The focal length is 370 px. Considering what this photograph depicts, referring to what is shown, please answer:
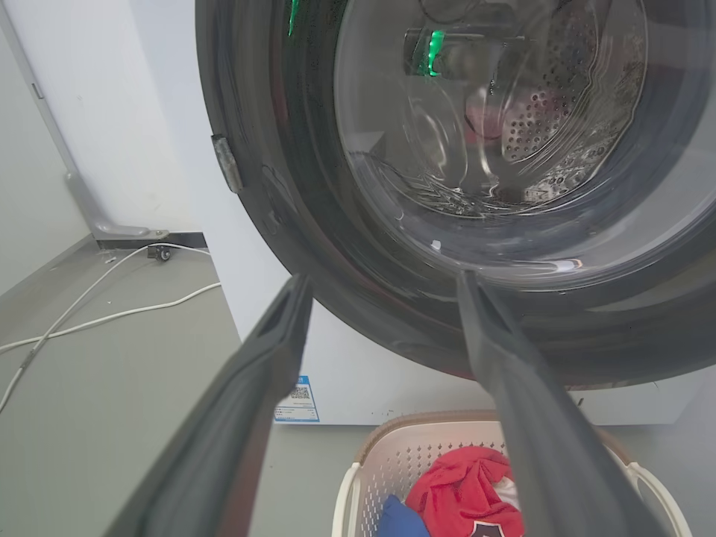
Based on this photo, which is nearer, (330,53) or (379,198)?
(330,53)

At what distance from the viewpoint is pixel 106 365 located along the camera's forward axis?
78.1 cm

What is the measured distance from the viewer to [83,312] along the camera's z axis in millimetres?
936

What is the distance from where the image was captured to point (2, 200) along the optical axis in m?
0.879

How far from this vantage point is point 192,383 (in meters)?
0.714

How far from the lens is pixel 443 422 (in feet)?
1.394

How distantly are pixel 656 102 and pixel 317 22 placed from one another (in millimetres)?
301

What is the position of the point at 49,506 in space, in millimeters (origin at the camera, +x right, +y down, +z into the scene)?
(-440, 341, 553)

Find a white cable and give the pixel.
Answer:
(99, 321)

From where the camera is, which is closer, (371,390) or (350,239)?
(350,239)

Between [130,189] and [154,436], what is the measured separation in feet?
2.311

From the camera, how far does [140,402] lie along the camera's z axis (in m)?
0.693

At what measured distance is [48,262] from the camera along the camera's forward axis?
3.265 ft

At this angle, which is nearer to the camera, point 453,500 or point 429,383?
point 453,500

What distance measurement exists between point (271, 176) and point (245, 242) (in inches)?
4.06

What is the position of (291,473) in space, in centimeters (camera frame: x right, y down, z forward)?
(-9.5, 29.8, 54.7)

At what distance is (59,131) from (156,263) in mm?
403

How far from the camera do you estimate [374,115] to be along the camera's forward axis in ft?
1.083
